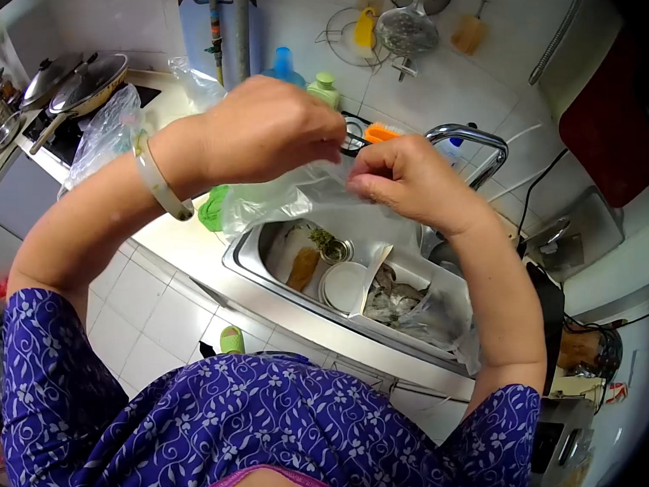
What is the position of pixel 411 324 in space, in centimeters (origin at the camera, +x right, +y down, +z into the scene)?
(17.5, 15.8, 48.1)

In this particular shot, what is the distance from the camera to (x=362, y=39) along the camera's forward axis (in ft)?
1.388

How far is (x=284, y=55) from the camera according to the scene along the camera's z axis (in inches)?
19.25

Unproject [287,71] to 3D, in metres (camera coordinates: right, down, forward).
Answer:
(-0.075, -0.406, 0.520)

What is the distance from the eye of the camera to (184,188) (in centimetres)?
15.9

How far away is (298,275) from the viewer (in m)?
0.726

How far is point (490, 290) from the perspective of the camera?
20.7 centimetres

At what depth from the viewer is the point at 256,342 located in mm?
1169

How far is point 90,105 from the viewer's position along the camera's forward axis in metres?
0.449

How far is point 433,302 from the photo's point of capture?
513 mm

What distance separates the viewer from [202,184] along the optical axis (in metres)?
0.165

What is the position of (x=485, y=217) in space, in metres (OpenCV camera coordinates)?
(0.135, -0.020, 0.187)
